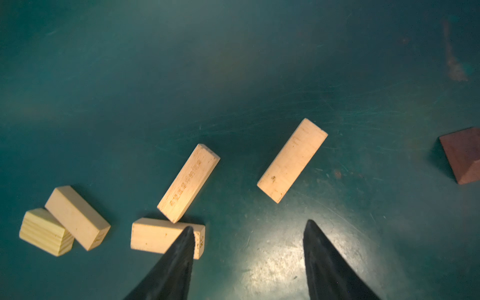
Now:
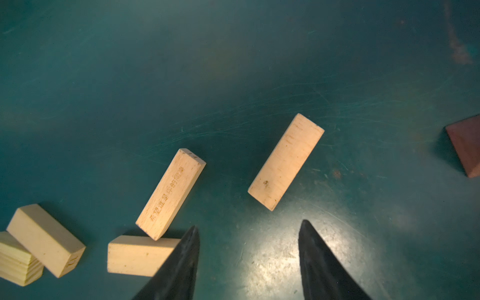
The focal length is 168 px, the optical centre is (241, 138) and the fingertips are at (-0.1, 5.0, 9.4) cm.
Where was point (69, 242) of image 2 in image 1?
[97, 221]
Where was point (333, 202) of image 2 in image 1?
[333, 199]
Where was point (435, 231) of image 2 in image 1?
[426, 231]
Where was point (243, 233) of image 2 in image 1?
[251, 222]
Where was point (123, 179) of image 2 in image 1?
[146, 168]
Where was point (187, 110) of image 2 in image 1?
[205, 110]
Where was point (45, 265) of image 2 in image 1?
[76, 239]
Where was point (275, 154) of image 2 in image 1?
[283, 153]
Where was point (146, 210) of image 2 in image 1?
[166, 196]
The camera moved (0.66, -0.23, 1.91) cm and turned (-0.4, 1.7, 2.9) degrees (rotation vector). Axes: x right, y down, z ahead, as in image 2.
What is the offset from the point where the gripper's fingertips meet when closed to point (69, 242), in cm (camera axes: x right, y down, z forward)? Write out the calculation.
Same point in image 1: (97, 221)
Lens distortion: small
With the camera's turn undone = (97, 221) rotated by (0.4, -1.7, -2.9) degrees = (93, 229)
Disparity in x = 93 − 69 = 24 px
Pixels from centre = 93 − 241 = -148 px
Depth = (focal length × move right − pixels from centre × move ahead) ÷ disparity = (168 × 0.66 − (-148) × 1.91) ÷ 24 = (110.88 − (-282.68)) ÷ 24 = 393.56 ÷ 24 = 16.4 cm
Right of the camera ≈ -16.8 cm
Down from the camera ≈ 9.6 cm
Offset = (right, down, depth) − fingertips = (-16.8, 9.6, 16.4) − (-0.1, 5.0, 9.4) = (-16.7, 4.6, 7.0) cm
Would closing now pinch that exact spot? no
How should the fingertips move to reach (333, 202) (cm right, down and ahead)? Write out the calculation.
Same point in image 1: (333, 199)
Lens distortion: small
With the camera's turn undone = (333, 199) rotated by (0.4, -1.7, -2.9) degrees = (329, 192)
Disparity in y = 192 − 202 = -10 px
Pixels from centre = 192 − 138 = 54 px
Depth = (focal length × move down − pixels from centre × move ahead) ÷ disparity = (168 × (-0.23) − 54 × 1.91) ÷ (-10) = (-38.64 − 103.14) ÷ (-10) = -141.78 ÷ (-10) = 14.2 cm
Right of the camera ≈ 7.8 cm
Down from the camera ≈ 5.1 cm
Offset = (right, down, depth) − fingertips = (7.8, 5.1, 14.2) − (-0.1, 5.0, 9.4) = (7.9, 0.1, 4.8) cm
Would closing now pinch that exact spot? no
